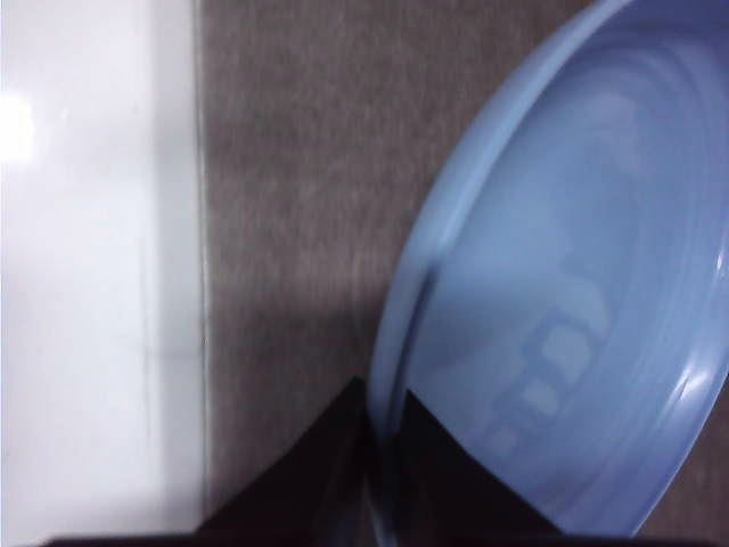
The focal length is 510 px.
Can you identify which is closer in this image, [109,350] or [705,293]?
[109,350]

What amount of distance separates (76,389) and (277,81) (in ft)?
0.378

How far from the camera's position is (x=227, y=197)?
168mm

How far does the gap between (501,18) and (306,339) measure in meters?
0.141

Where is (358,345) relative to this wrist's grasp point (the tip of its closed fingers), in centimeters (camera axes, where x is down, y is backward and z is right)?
(-0.3, -6.3, -0.7)

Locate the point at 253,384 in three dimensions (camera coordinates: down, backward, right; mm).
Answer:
(38, -175, -41)

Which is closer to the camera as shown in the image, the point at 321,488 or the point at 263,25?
the point at 321,488

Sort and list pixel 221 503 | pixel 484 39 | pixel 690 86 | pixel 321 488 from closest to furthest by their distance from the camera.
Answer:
pixel 321 488 → pixel 690 86 → pixel 221 503 → pixel 484 39

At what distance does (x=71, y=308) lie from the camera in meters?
0.155

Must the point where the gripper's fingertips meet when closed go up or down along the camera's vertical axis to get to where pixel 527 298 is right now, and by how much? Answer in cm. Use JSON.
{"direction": "up", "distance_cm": 2.2}

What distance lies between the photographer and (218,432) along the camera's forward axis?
0.563 ft

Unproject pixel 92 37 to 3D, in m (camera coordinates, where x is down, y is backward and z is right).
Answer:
(-0.070, -0.152, -0.083)

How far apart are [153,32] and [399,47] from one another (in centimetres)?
8.1

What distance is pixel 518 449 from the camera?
0.530 feet

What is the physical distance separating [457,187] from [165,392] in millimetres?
125

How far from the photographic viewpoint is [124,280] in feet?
0.522

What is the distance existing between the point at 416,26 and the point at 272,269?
3.98 inches

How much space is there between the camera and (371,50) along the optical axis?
7.10 inches

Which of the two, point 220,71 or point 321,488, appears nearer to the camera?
point 321,488

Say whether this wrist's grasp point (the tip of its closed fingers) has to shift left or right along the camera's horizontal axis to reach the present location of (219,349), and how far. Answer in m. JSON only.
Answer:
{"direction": "left", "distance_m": 0.052}

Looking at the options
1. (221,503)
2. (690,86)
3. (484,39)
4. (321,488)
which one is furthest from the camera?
(484,39)

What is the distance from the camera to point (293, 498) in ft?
0.242

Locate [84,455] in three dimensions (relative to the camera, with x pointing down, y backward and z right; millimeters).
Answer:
(56, -158, -89)

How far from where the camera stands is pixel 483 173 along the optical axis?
86 millimetres

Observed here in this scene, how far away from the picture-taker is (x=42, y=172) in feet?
0.493

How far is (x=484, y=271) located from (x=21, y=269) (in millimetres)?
133

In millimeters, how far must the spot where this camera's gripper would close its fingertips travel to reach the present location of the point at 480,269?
44
